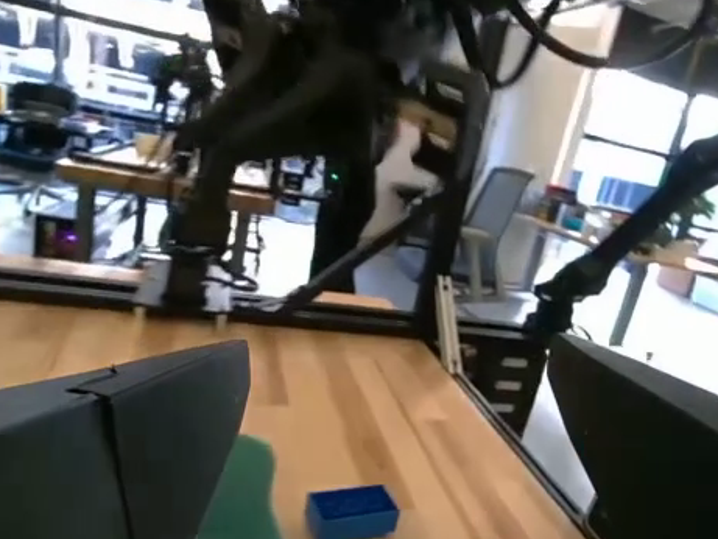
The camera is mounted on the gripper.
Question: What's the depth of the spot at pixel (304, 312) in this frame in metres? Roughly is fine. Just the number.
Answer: 0.8

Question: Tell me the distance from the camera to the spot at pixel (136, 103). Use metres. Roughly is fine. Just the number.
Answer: 3.9

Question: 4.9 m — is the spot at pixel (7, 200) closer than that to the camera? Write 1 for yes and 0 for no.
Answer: 1

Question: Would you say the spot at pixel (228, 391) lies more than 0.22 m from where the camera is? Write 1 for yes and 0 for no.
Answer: 0

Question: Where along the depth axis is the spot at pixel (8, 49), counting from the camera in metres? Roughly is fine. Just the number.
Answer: 3.6

